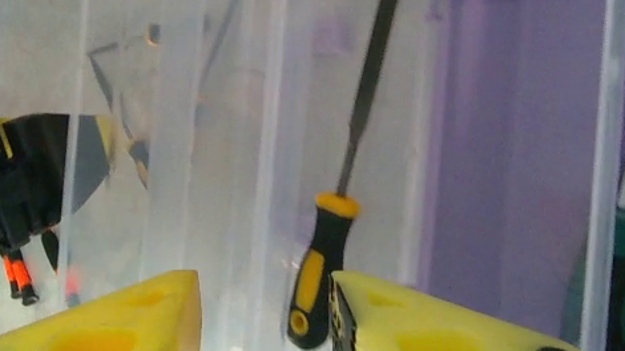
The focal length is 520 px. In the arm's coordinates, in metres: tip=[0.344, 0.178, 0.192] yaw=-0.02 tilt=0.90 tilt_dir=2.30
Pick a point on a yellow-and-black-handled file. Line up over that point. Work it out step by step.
Yellow-and-black-handled file: at (323, 262)
Where the gripper would land: (529, 225)
Error right in the image ~ -0.051 m
Error up in the image ~ -0.010 m
Image right, in the arm's axes = (cos(yaw), sin(yaw)) = (cos(-0.02), sin(-0.02)) = (1.000, -0.020)
Image up, in the arm's axes = (-sin(yaw), cos(yaw)) = (0.020, 1.000)
Move = error right * image right + error up * image up = -0.051 * (1.000, -0.020) + (-0.010) * (0.020, 1.000) = (-0.051, -0.009) m
Target = tip + move = (0.344, 0.178) + (-0.051, -0.009) = (0.293, 0.169) m
Length of the move = sqrt((-0.051)**2 + (-0.009)**2) = 0.052 m
Already lined up (within 0.02 m)? 0.052 >= 0.02, so no
